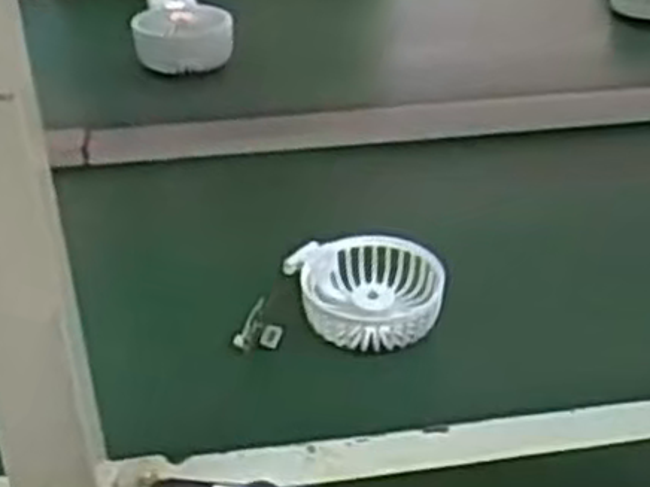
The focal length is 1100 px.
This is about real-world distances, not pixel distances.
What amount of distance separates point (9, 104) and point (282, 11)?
80.6 centimetres

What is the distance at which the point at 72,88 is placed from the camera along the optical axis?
44.27 inches

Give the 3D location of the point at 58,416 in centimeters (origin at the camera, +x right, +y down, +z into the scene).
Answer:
(-12.1, 7.9, 51.2)

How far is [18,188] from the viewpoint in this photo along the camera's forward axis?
450 mm

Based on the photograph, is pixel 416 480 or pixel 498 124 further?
pixel 498 124

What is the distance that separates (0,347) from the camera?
48.5 cm

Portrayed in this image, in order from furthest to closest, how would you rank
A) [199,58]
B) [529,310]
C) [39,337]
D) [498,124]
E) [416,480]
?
[199,58]
[498,124]
[529,310]
[416,480]
[39,337]

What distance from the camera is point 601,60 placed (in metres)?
1.09

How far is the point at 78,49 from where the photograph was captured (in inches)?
45.16

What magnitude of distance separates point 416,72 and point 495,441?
2.116 ft

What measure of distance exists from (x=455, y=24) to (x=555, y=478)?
0.67 meters

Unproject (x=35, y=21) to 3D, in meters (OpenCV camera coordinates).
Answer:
(-0.310, -0.238, 1.208)

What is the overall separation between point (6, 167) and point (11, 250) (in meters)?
0.04

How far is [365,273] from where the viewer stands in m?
0.72

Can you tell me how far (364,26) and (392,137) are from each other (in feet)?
1.19

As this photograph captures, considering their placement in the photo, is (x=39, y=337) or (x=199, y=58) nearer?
(x=39, y=337)

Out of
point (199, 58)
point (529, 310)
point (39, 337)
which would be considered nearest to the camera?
point (39, 337)

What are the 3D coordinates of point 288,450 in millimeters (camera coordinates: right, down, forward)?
(-19, 111, 589)

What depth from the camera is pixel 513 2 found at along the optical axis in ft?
3.74

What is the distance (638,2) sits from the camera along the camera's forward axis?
1110mm

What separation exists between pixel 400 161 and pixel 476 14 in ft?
0.90

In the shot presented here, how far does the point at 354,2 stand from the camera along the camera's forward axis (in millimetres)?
1227
